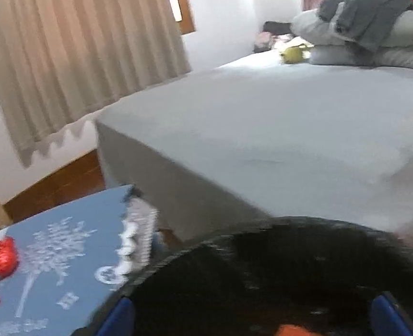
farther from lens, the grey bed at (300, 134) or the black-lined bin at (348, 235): grey bed
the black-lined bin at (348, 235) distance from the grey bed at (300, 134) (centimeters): 41.1
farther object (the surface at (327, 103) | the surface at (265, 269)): surface at (327, 103)
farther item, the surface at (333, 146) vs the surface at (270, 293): surface at (333, 146)
